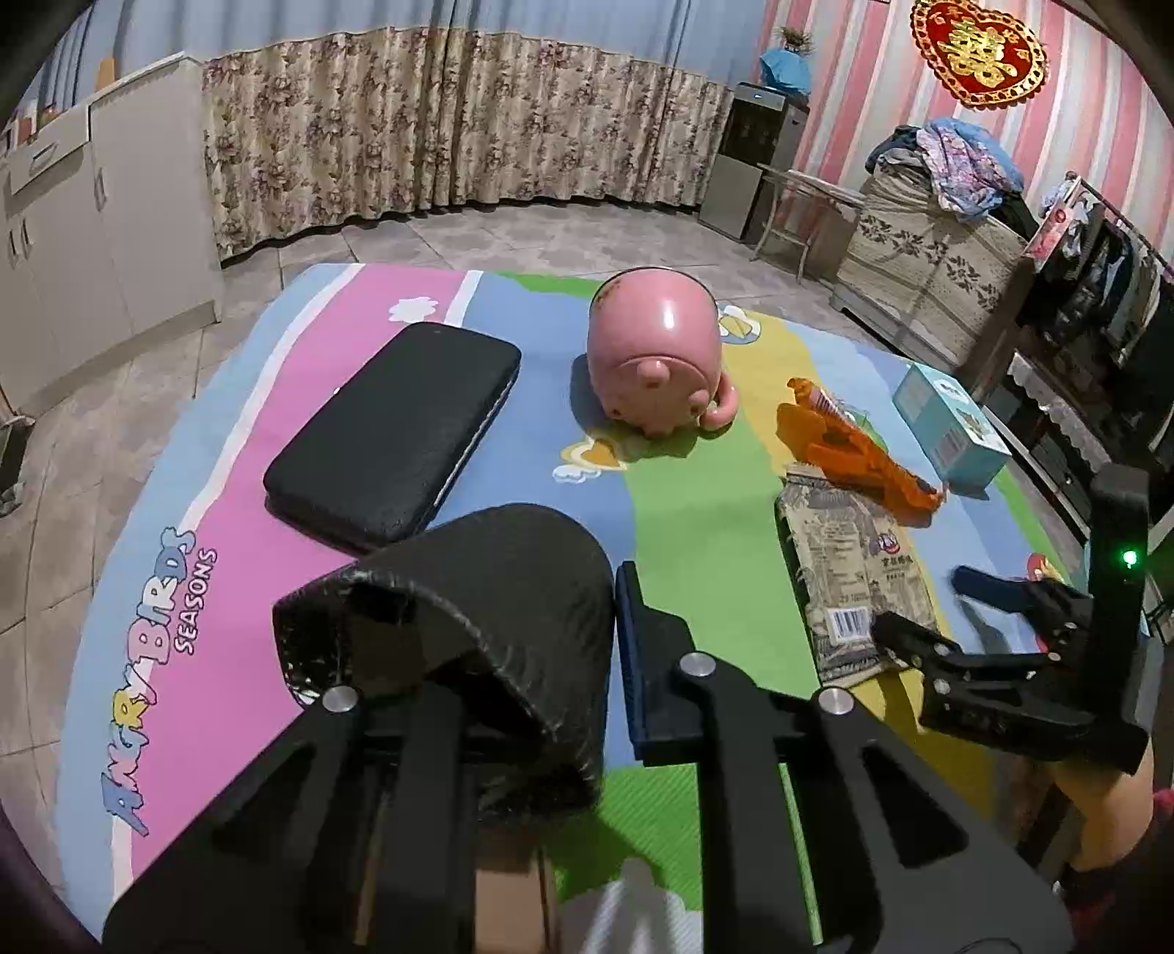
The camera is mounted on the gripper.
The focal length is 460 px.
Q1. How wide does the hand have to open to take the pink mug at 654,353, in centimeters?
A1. about 7.4cm

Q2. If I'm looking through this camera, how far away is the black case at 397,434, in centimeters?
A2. about 19.7cm

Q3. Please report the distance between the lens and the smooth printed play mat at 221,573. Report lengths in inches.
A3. about 5.4in

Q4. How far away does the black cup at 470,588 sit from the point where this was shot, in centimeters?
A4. about 7.3cm

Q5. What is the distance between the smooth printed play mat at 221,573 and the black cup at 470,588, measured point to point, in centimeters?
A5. about 14.9cm

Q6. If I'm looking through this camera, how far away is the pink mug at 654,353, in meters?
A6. about 0.212m

